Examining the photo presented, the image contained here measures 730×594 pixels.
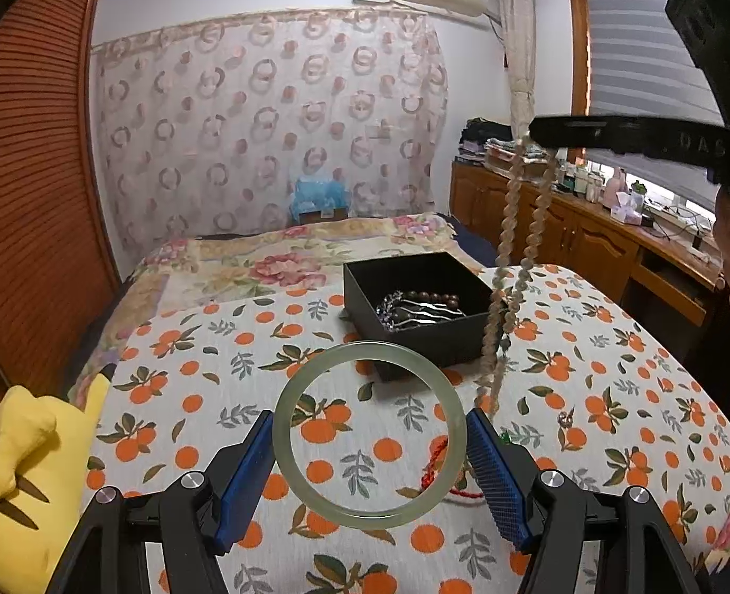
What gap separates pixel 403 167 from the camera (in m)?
2.111

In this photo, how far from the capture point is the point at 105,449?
193 mm

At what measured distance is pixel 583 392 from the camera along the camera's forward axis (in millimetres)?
262

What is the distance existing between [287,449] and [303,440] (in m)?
0.135

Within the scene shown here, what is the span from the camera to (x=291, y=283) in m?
1.035

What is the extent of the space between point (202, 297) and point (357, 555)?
978mm

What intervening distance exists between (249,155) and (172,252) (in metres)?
0.934

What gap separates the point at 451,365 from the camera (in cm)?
29.8

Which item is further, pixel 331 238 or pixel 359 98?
pixel 359 98

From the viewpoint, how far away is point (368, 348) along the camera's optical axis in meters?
0.123

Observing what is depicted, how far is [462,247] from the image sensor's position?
1328 mm

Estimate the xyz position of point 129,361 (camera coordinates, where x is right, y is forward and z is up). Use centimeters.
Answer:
(-26.6, 29.0, -6.4)

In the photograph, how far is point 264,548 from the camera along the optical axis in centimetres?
15.1

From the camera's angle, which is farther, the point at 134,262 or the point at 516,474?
the point at 134,262

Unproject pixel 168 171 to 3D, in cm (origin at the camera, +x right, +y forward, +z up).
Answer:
(-122.7, 166.3, 82.1)

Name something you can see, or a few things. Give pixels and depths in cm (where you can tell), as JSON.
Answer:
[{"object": "wooden dresser", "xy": [585, 236], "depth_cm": 126.2}, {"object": "black jewelry box", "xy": [368, 294]}, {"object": "small earring", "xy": [565, 420], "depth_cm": 23.4}, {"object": "yellow plush toy", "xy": [30, 480]}, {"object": "pale green jade bangle", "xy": [295, 395]}, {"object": "long pearl necklace", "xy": [503, 246]}]

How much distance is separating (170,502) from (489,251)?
138.6 centimetres

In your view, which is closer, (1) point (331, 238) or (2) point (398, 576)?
(2) point (398, 576)
